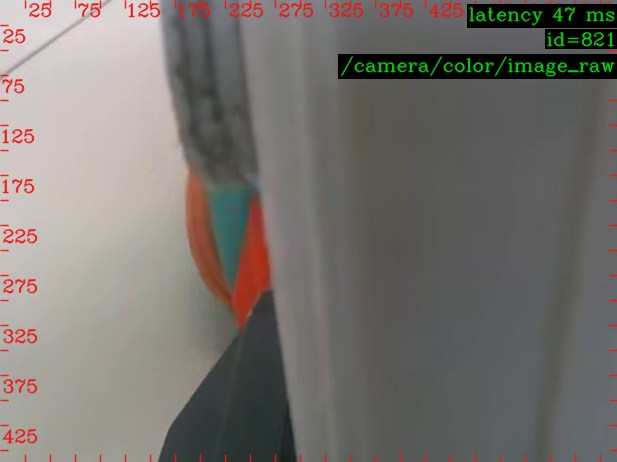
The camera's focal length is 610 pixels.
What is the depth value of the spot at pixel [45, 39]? Roughly 38.9 cm.
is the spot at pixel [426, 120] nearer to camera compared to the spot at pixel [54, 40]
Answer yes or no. Yes.
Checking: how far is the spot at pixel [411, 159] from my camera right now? Roughly 5.1 cm.
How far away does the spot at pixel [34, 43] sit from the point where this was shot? Roughly 38.2 cm.
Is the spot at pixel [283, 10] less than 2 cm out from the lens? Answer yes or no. No.
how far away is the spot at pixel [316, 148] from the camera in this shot Roughly 5.3 cm.
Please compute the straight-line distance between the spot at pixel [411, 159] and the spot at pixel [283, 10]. Roughly 1.6 cm.
